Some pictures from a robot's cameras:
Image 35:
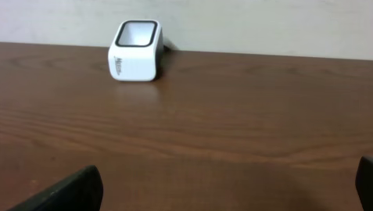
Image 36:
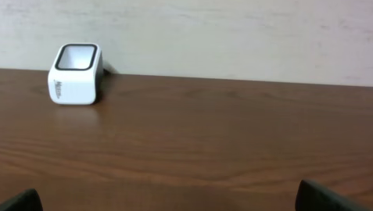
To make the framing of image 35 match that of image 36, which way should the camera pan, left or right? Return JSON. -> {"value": "right"}
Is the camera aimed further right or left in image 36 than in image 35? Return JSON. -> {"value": "right"}
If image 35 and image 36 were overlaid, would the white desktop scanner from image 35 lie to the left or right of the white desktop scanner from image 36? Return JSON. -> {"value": "right"}
